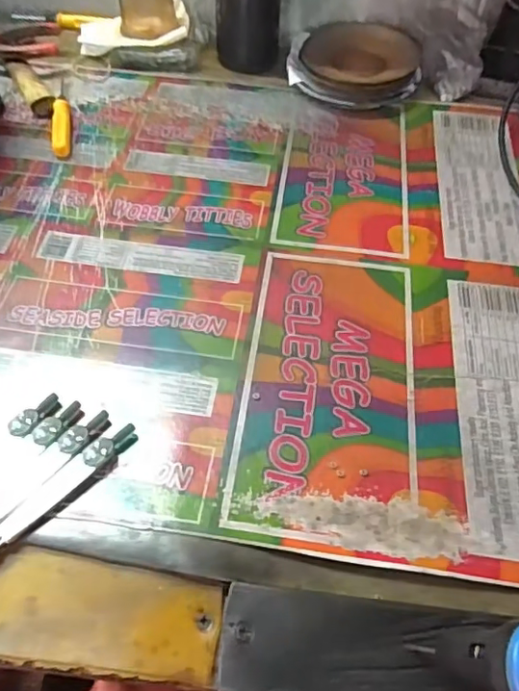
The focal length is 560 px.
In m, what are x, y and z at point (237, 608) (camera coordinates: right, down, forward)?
(-0.011, 0.129, 0.273)

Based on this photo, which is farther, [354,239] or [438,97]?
[438,97]

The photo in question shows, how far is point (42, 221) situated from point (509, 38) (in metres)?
0.494

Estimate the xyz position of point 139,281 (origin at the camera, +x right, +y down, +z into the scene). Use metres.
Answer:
(-0.088, -0.047, 0.411)

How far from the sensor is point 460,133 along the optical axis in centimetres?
54.0

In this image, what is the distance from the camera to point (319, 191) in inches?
18.96

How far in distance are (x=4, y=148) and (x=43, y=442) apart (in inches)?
12.12

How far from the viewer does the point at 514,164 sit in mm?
512

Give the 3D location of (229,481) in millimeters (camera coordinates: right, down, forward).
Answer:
(-17, 78, 319)

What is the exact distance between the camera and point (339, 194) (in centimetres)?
48.1

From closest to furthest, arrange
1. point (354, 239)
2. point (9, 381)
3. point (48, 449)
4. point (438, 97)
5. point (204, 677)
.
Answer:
point (204, 677), point (48, 449), point (9, 381), point (354, 239), point (438, 97)

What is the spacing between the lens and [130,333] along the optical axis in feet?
1.260

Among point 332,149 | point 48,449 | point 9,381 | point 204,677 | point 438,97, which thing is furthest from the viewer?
point 438,97

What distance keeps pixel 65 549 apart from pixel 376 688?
16.8 centimetres

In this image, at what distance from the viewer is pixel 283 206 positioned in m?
0.469

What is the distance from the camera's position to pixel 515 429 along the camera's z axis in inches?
13.77

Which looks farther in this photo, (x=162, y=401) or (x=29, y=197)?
(x=29, y=197)

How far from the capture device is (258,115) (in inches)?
21.49

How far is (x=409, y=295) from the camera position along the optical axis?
413 mm

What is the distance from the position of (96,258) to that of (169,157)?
0.447 ft

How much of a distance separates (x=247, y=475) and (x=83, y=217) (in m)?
0.257

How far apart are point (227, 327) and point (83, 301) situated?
105 millimetres

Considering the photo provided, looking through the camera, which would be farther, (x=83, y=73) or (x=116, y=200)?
(x=83, y=73)
